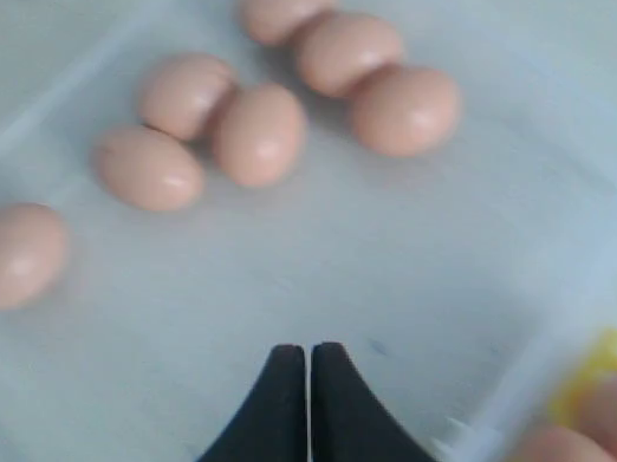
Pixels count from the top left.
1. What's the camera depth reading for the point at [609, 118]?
The distance from the camera to the point at [609, 118] is 34.0 cm.
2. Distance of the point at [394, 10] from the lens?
From where the picture was taken, the point at [394, 10] is about 36.6 cm away.
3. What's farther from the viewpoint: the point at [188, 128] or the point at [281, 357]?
Of the point at [188, 128] and the point at [281, 357], the one with the larger depth is the point at [188, 128].
